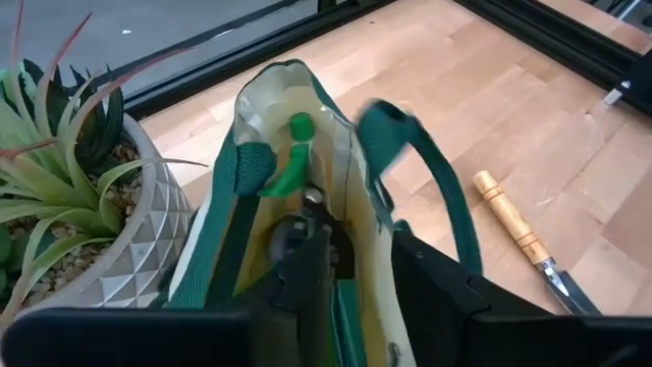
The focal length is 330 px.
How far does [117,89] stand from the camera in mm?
164

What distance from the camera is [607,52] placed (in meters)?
0.44

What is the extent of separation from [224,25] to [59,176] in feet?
6.41

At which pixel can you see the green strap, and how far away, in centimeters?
[383,136], 14.5 centimeters

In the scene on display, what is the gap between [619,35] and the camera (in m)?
0.48

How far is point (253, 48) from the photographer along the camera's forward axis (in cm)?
39.7

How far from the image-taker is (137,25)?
175.9 cm

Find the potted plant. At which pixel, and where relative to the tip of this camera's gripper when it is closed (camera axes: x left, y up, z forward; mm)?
(70, 194), offset (112, 16, 19)

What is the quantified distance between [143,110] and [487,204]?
360mm

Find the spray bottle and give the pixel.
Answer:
(294, 153)

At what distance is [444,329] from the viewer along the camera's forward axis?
0.223ft

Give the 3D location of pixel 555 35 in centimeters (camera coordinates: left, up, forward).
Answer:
(-31.9, 21.3, 45.9)

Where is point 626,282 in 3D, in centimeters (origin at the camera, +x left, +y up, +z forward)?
(-26.0, -8.4, 28.5)

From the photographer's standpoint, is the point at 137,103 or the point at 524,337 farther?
the point at 137,103

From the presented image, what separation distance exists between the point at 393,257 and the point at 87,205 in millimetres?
126

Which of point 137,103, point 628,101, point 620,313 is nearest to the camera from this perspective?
point 620,313

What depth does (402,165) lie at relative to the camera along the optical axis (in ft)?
1.10

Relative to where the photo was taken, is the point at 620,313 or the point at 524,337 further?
the point at 620,313

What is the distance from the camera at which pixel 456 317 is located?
6.3cm

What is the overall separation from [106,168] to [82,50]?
1974 mm
